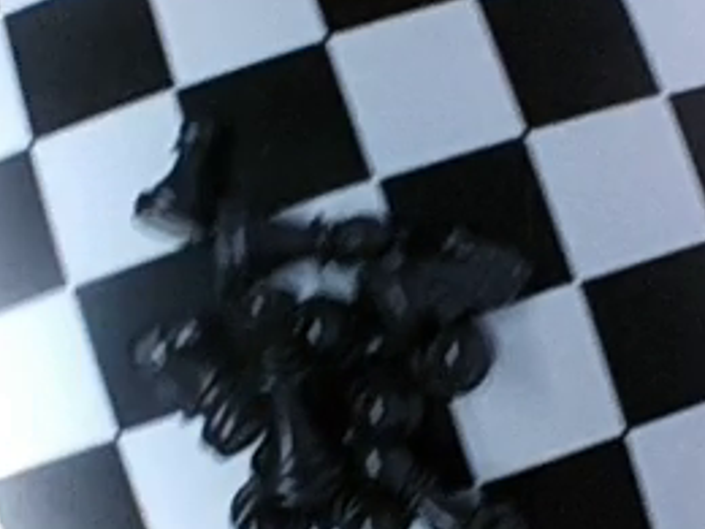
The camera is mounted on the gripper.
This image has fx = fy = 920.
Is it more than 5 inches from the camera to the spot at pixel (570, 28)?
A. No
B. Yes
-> B
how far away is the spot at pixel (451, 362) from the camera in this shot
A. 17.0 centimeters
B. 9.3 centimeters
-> A
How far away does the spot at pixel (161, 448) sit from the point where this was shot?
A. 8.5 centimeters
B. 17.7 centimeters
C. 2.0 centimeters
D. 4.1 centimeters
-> B
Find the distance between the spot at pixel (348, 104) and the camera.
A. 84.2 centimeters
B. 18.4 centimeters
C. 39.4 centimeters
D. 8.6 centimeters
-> B
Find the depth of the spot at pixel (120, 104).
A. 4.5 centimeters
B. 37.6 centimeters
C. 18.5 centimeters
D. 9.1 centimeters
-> C
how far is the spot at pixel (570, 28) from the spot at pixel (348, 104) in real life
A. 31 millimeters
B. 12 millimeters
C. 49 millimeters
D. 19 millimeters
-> C
